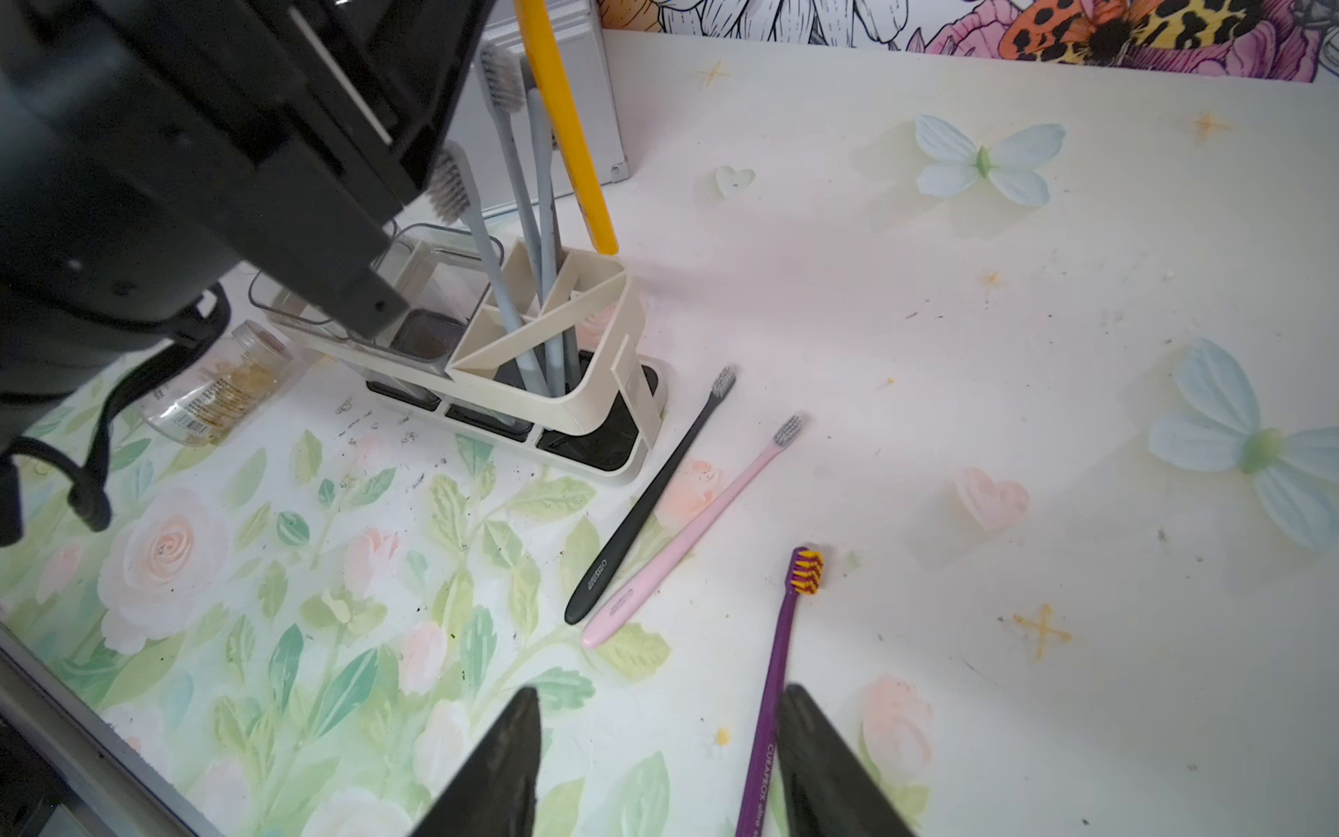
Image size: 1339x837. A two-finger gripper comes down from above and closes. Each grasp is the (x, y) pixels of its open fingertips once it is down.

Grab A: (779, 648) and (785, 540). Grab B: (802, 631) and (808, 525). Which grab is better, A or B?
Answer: B

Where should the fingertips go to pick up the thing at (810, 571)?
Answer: [[766, 570], [838, 582]]

